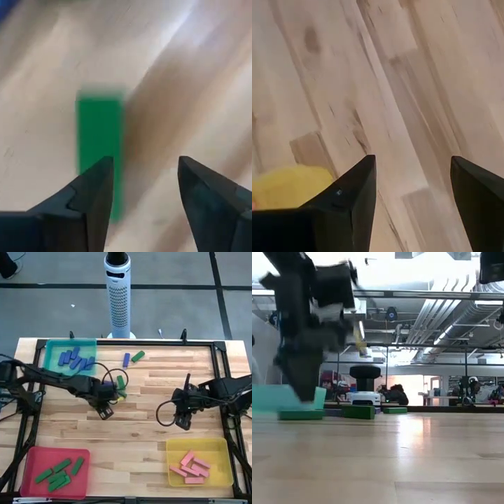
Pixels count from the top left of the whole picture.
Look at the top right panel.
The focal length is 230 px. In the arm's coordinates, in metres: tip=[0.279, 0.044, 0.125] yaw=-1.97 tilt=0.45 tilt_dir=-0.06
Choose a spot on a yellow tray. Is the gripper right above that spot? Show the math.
Yellow tray: at (262, 189)
Spot straight below the gripper: (429, 151)
Offset right in the image ≈ -0.192 m
Offset up in the image ≈ -0.046 m
Image right, in the arm's axes = (cos(yaw), sin(yaw)) = (cos(-1.97), sin(-1.97)) = (-0.389, -0.921)
Image up, in the arm's axes = (-sin(yaw), cos(yaw)) = (0.921, -0.389)
Move = offset right × image right + offset up × image up = -0.192 × (-0.389, -0.921) + (-0.046) × (0.921, -0.389) = (0.032, 0.195) m
Goal = tip + move = (0.279, 0.044) + (0.032, 0.195) = (0.311, 0.239) m
Distance to move = √(0.032² + 0.195²) = 0.198 m
Lined up (within 0.02 m)? 0.198 ≥ 0.02, so no
